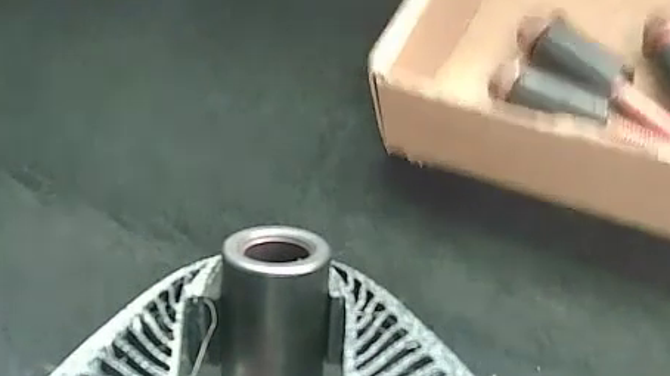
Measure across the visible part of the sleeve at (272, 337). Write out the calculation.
Physical size: about 2.1 cm
Edges: (217, 335), (328, 340)
Size in pixels = sqrt((328 - 217)^2 + (340 - 335)^2) = 111 px
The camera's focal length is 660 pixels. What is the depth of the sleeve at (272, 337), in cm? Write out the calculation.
Distance from the camera = focal length * physical size / size in pixels = 660 * 2.1 / 111 = 12.5 cm
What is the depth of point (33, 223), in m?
0.289
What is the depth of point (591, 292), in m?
0.220
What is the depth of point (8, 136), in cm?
32.8
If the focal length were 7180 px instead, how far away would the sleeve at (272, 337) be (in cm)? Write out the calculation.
Distance from the camera = focal length * physical size / size in pixels = 7180 * 2.1 / 111 = 135.8 cm
